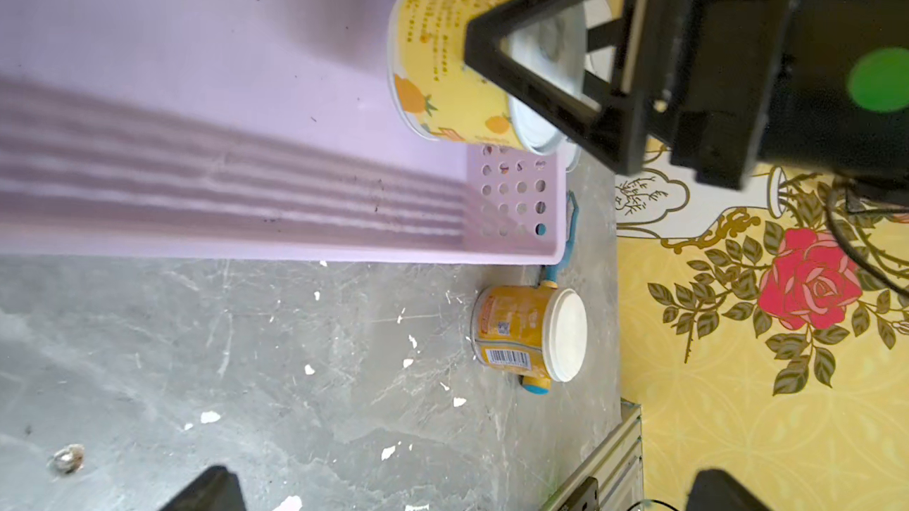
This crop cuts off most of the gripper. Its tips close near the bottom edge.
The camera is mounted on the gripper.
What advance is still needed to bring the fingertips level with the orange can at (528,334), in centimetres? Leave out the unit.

22

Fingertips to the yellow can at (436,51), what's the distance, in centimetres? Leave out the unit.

16

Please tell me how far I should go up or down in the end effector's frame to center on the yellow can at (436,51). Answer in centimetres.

up 6

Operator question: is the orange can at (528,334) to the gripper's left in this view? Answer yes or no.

no

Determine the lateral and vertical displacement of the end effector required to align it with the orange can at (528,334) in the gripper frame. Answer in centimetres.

right 5 and down 14

